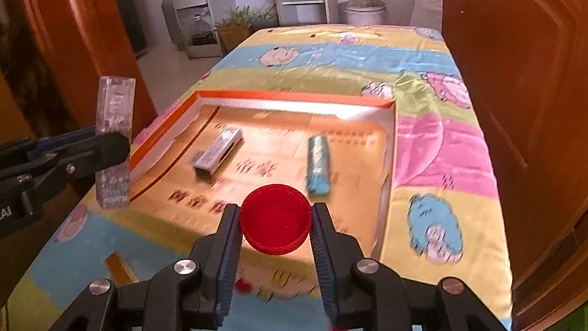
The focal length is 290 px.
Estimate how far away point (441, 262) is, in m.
0.197
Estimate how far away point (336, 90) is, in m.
0.433
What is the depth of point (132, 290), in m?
0.069
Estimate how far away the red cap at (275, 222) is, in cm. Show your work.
True span ≈ 3.0 cm
Edges: (275, 184), (275, 255)
Span in the image = 255 - 184 = 71 px
Distance from the camera = focal length × true span / span in the image = 290 × 3.0 / 71 = 12.3 cm
